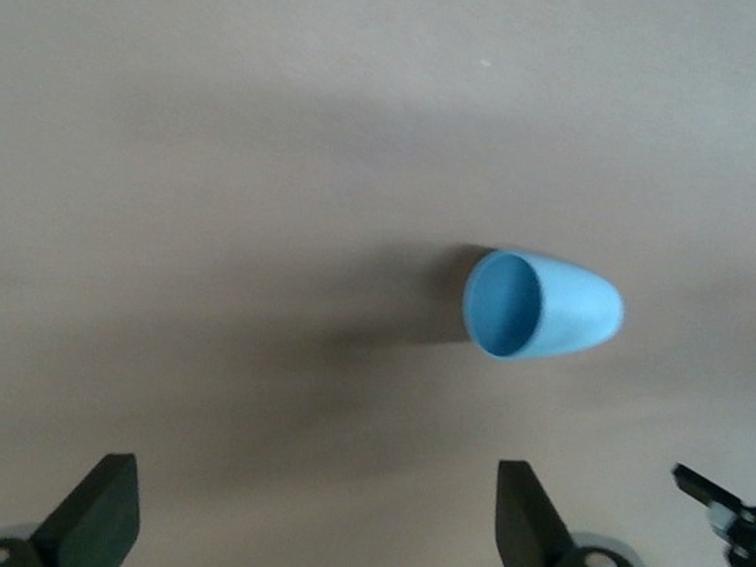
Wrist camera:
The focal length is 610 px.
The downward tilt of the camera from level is 56 degrees.
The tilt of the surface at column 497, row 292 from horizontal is 14 degrees.
